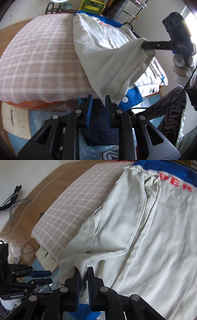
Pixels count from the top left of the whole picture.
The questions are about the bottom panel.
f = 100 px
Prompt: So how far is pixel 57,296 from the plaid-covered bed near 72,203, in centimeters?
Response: Roughly 37.6 centimeters in a straight line.

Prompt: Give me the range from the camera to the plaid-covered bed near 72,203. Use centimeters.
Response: That's 38.0 centimeters.

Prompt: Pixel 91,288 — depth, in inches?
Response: Looks like 3.3 inches.

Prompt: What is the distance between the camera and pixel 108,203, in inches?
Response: The camera is 10.1 inches from pixel 108,203.

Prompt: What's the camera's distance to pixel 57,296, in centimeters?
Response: The depth is 6.5 centimeters.

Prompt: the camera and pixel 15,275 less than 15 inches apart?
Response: Yes

